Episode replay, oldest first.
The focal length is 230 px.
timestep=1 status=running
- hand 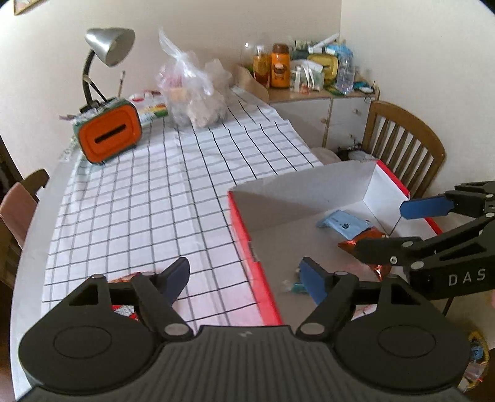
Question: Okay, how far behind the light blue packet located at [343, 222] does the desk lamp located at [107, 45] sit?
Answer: about 9.8 cm

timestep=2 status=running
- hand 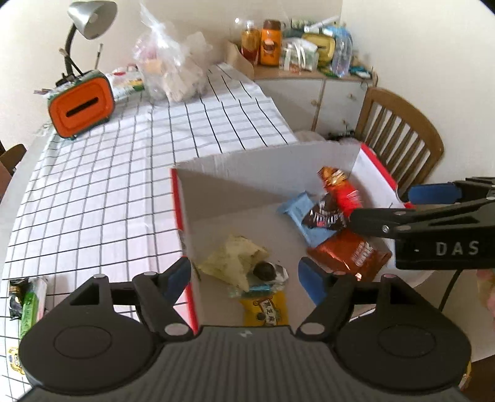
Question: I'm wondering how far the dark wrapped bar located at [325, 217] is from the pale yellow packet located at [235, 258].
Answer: about 13.0 cm

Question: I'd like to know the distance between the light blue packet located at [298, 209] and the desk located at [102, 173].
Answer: about 39.3 cm

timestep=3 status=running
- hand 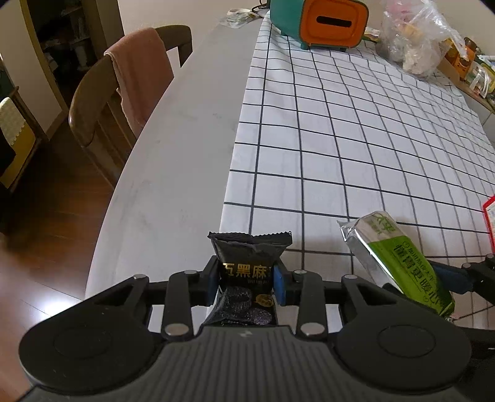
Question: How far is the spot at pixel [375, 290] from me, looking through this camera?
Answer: about 7.9 cm

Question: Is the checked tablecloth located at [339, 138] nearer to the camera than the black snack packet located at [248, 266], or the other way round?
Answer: the black snack packet

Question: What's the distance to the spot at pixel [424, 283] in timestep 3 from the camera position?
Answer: about 12.2 cm

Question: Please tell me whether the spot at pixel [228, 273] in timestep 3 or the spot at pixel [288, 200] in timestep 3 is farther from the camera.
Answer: the spot at pixel [288, 200] in timestep 3

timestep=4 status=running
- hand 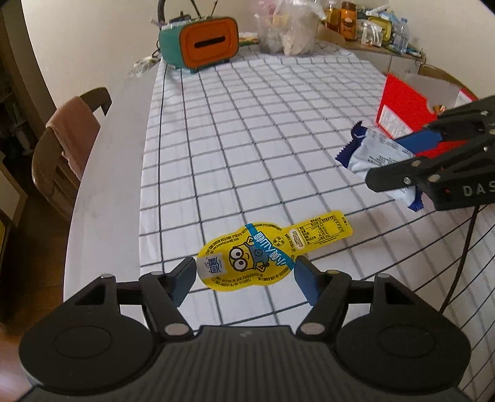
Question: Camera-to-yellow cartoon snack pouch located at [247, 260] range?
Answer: about 15.2 cm

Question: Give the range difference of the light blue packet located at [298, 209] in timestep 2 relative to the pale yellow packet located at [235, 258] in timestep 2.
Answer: about 7.7 cm

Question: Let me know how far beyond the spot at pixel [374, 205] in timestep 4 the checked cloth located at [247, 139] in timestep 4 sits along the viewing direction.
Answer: about 8.6 cm

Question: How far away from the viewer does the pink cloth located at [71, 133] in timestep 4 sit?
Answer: about 48.1 cm

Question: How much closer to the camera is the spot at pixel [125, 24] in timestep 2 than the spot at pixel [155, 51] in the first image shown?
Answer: 14.6 cm

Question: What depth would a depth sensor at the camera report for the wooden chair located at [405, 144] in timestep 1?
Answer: about 83.7 cm

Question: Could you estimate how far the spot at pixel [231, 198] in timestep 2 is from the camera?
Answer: about 33.4 cm

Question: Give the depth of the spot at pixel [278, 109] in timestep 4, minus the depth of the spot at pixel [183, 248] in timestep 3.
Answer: 20.5 cm

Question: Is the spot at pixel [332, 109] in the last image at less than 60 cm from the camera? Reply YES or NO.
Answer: YES

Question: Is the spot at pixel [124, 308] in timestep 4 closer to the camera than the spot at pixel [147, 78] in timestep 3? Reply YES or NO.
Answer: YES

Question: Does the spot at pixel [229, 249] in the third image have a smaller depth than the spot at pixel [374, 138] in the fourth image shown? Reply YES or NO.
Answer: YES

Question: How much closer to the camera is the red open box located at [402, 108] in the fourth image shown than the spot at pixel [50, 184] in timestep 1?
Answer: 25.2 cm

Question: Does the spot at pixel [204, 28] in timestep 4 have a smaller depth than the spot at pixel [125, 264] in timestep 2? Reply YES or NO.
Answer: NO

